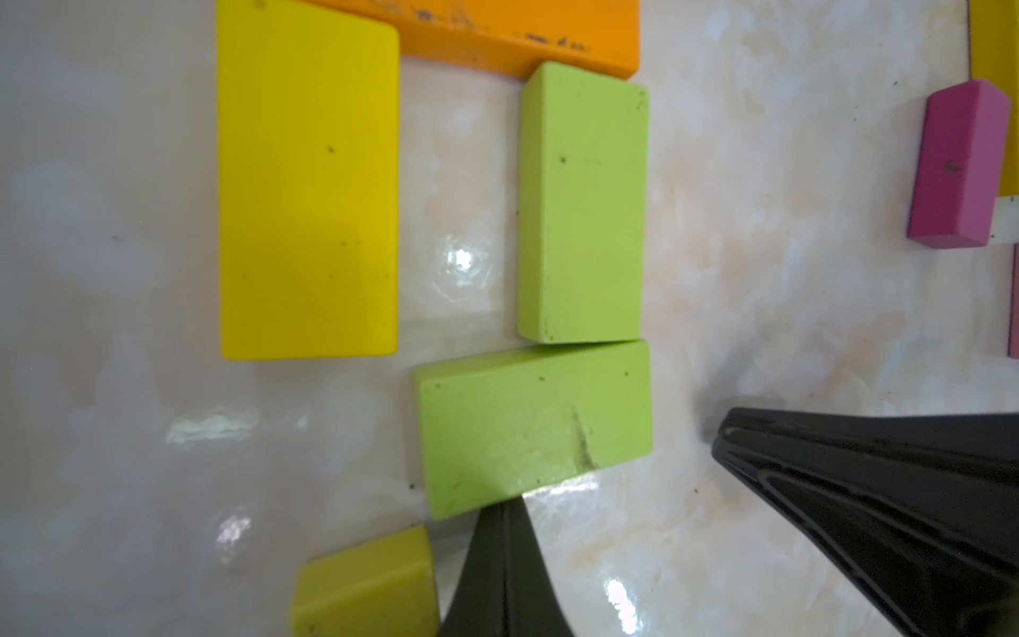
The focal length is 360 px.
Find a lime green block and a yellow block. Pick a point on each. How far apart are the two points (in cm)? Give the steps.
Lime green block: at (581, 109), depth ≈ 8.3 cm
Yellow block: at (309, 62), depth ≈ 6.4 cm
Difference in the image plane ≈ 5.3 cm
Depth difference = 8.3 - 6.4 = 1.9 cm
Straight-line distance = √(difference in the image plane² + depth difference²) = √(5.3² + 1.9²) = 5.6 cm
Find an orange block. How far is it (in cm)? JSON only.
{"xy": [500, 36], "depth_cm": 7.6}
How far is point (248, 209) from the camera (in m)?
0.062
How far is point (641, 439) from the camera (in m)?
0.096
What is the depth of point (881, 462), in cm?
8.7
